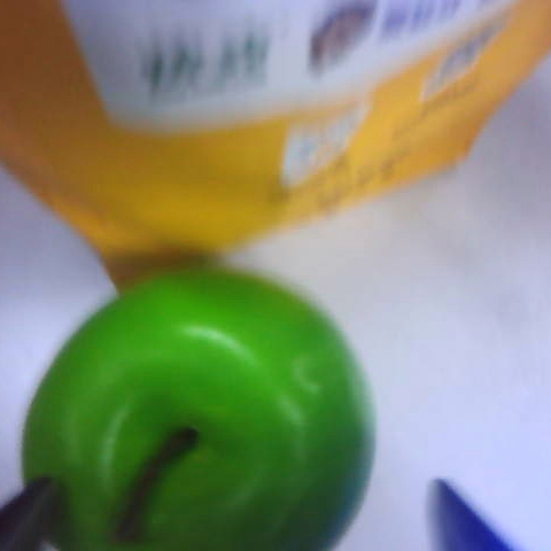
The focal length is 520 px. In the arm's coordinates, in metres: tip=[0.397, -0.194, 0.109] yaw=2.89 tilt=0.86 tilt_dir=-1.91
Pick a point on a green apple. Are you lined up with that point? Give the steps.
Green apple: at (201, 409)
Spot straight below the gripper: (239, 485)
Error right in the picture ≈ -0.007 m
Error up in the picture ≈ 0.013 m
Picture right, in the arm's axes = (cos(yaw), sin(yaw)) = (cos(2.89), sin(2.89)) = (-0.969, 0.249)
Picture up, in the arm's axes = (-sin(yaw), cos(yaw)) = (-0.249, -0.969)
Move = error right × picture right + error up × picture up = -0.007 × (-0.969, 0.249) + 0.013 × (-0.249, -0.969) = (0.004, -0.014) m
Target = tip + move = (0.397, -0.194) + (0.004, -0.014) = (0.401, -0.208) m
Distance to move = √(0.004² + (-0.014)²) = 0.015 m
Lined up (within 0.02 m)? 0.015 < 0.02, so yes
